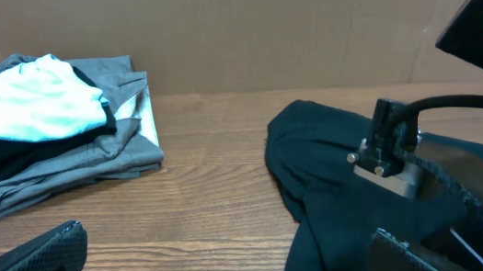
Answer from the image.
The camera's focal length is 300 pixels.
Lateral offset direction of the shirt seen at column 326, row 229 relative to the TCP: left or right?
To line up with the shirt seen at column 326, row 229, the gripper must shift right.
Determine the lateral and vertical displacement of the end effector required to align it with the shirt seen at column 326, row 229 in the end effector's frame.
To line the gripper up with the shirt seen at column 326, row 229 in its own frame, it should move 3.8 inches right and 5.7 inches down.
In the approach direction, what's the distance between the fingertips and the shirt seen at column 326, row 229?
Ignoring sideways offset, the shirt seen at column 326, row 229 is ahead of the fingertips along the gripper's pointing direction by 6.1 inches.
